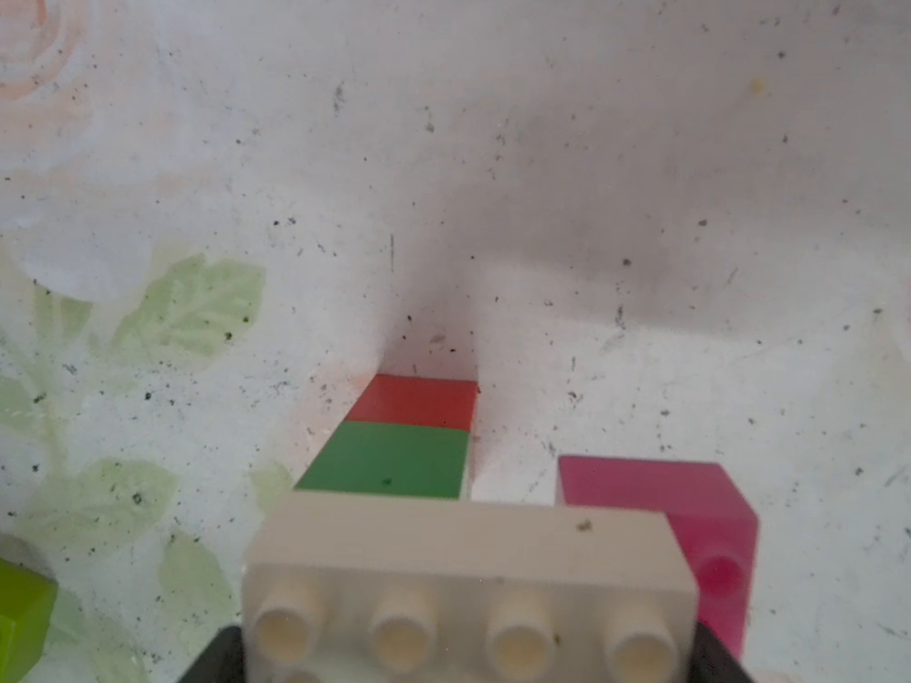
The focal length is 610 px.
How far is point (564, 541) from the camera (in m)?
0.089
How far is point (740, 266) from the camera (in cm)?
17.6
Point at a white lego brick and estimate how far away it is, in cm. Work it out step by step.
Pixel: (453, 632)
Edge pixels: (243, 623), (688, 657)
Size in the image = √((688 − 243)² + (657 − 623)²) = 446 px
Actual size ≈ 5.9 cm
Depth = focal length × actual size / size in the image = 610 × 5.9 / 446 = 8.1 cm
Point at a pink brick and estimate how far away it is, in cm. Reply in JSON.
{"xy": [733, 521], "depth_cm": 11.3}
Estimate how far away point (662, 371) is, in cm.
18.2
